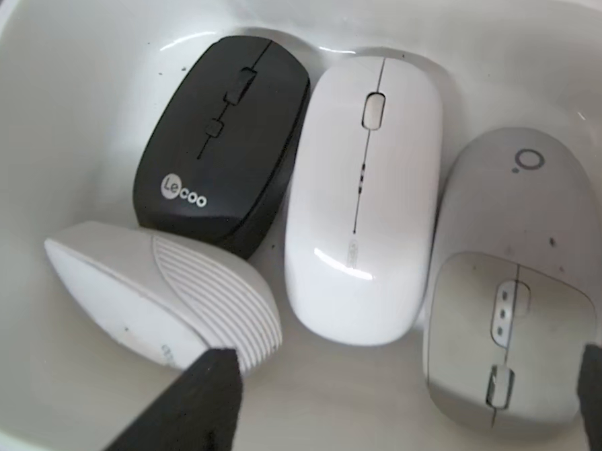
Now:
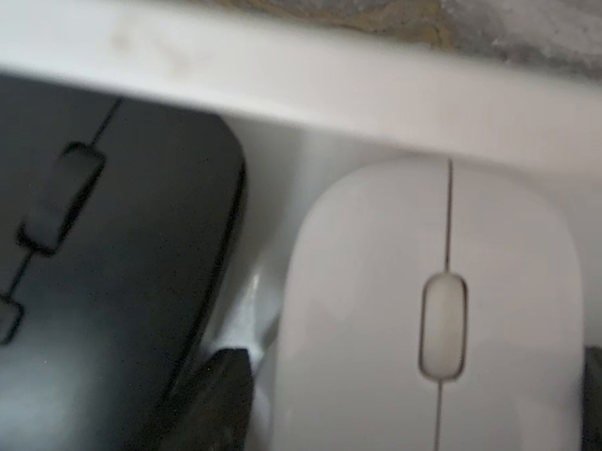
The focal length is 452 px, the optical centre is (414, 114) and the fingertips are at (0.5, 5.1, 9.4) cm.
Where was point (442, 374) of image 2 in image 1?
[371, 128]
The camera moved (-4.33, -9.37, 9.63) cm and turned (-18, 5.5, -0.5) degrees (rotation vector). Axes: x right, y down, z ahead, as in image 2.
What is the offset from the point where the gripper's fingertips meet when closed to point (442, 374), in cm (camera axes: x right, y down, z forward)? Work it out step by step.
Same point in image 1: (371, 128)
Lens distortion: small
Without the rotation = (371, 128) rotated by (18, -5.5, 0.5) degrees = (324, -19)
Parallax in y = -19 - 374 = -393 px
Pixels from centre = -19 - 114 = -133 px
Depth = (focal length · move down - pixels from centre · move ahead) / parallax = (452 · (-9.37) - (-133) · 9.63) / (-393) = (-4235.24 - (-1280.79)) / (-393) = -2954.45 / (-393) = 7.5 cm
Right of the camera ≈ 0.5 cm
Down from the camera ≈ 4.1 cm
From the fingertips = (right, down, depth) - fingertips = (0.5, 4.1, 7.5) - (0.5, 5.1, 9.4) = (0.0, -1.0, -1.9) cm
Is that point where the fingertips would close? maybe
